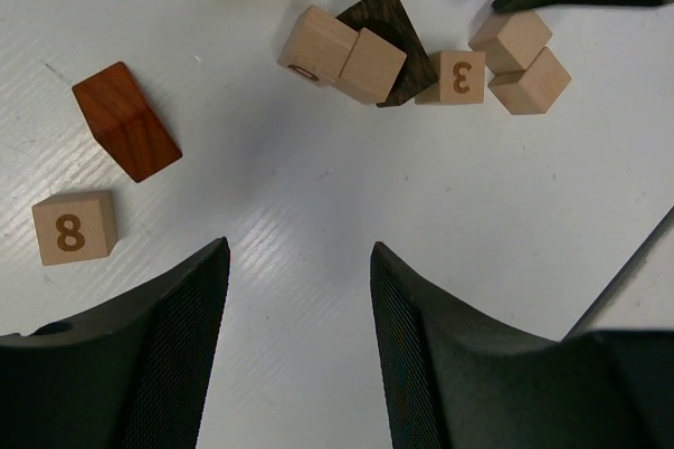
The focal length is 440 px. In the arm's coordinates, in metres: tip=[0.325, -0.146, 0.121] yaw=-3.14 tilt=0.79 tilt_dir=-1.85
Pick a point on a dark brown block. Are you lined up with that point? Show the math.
Dark brown block: at (123, 123)
Going straight down, the gripper lands at: (254, 201)
Error right in the picture ~ -0.066 m
Error up in the picture ~ 0.043 m
Picture right, in the arm's axes = (cos(yaw), sin(yaw)) = (cos(-3.14), sin(-3.14)) = (-1.000, -0.002)
Picture up, in the arm's axes = (-sin(yaw), cos(yaw)) = (0.002, -1.000)
Move = error right * picture right + error up * picture up = -0.066 * (-1.000, -0.002) + 0.043 * (0.002, -1.000) = (0.066, -0.043) m
Goal = tip + move = (0.325, -0.146) + (0.066, -0.043) = (0.391, -0.189) m
Distance to move = sqrt(0.066**2 + (-0.043)**2) = 0.079 m
Lined up (within 0.02 m)? 0.079 >= 0.02, so no
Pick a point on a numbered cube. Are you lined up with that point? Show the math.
Numbered cube: at (462, 69)
Going straight down, the gripper lands at: (254, 201)
Error right in the picture ~ 0.116 m
Error up in the picture ~ 0.078 m
Picture right, in the arm's axes = (cos(yaw), sin(yaw)) = (cos(-3.14), sin(-3.14)) = (-1.000, -0.002)
Picture up, in the arm's axes = (-sin(yaw), cos(yaw)) = (0.002, -1.000)
Move = error right * picture right + error up * picture up = 0.116 * (-1.000, -0.002) + 0.078 * (0.002, -1.000) = (-0.116, -0.078) m
Goal = tip + move = (0.325, -0.146) + (-0.116, -0.078) = (0.209, -0.224) m
Distance to move = sqrt((-0.116)**2 + (-0.078)**2) = 0.140 m
Lined up (within 0.02 m)? 0.140 >= 0.02, so no
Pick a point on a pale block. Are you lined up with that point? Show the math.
Pale block: at (531, 92)
Going straight down, the gripper lands at: (254, 201)
Error right in the picture ~ 0.167 m
Error up in the picture ~ 0.067 m
Picture right, in the arm's axes = (cos(yaw), sin(yaw)) = (cos(-3.14), sin(-3.14)) = (-1.000, -0.002)
Picture up, in the arm's axes = (-sin(yaw), cos(yaw)) = (0.002, -1.000)
Move = error right * picture right + error up * picture up = 0.167 * (-1.000, -0.002) + 0.067 * (0.002, -1.000) = (-0.167, -0.067) m
Goal = tip + move = (0.325, -0.146) + (-0.167, -0.067) = (0.158, -0.213) m
Distance to move = sqrt((-0.167)**2 + (-0.067)**2) = 0.180 m
Lined up (within 0.02 m)? 0.180 >= 0.02, so no
